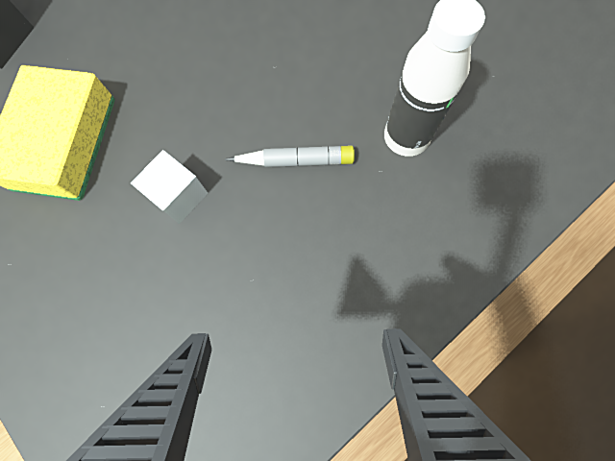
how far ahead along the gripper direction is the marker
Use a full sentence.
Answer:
For the fingertips to be even with the marker, the arm must advance 231 mm.
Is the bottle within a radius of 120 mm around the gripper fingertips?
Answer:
no
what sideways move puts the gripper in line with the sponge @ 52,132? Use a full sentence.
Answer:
Measured left/right from the fingertips, the sponge @ 52,132 sits 215 mm to the left.
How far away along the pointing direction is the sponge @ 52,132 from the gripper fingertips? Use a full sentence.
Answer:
The axial distance from the jaws to the sponge @ 52,132 is 232 mm.
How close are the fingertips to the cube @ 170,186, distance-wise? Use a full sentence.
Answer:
The distance separating the cube @ 170,186 from the fingertips is 221 mm.
